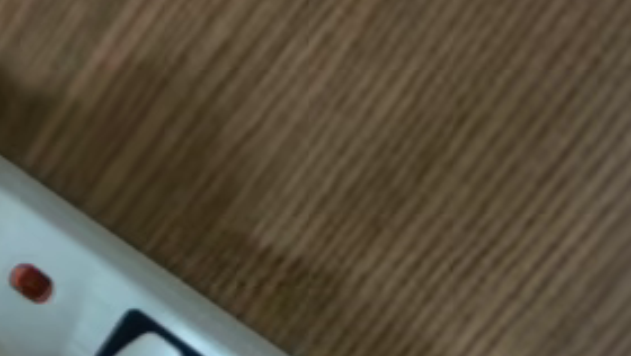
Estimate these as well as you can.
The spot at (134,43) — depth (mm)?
134 millimeters
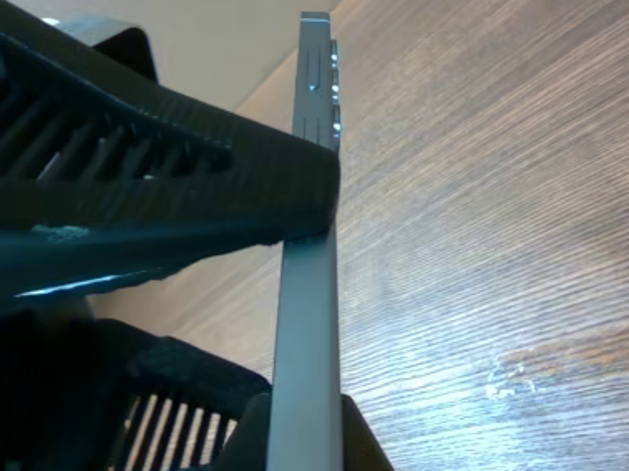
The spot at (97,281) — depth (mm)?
70 millimeters
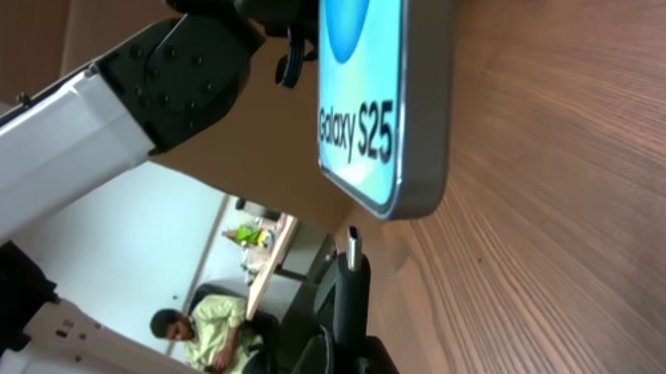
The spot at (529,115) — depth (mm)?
416 millimeters
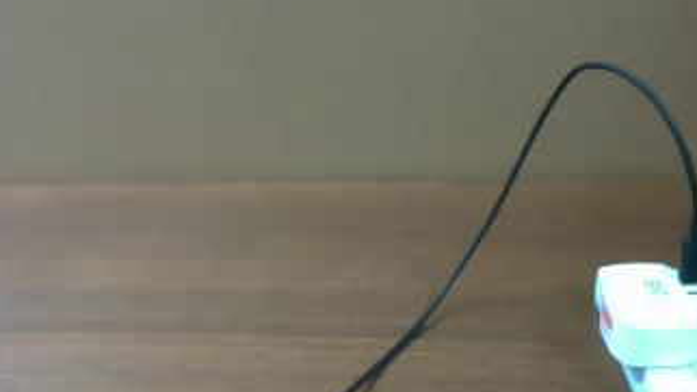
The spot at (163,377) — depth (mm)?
409 millimeters
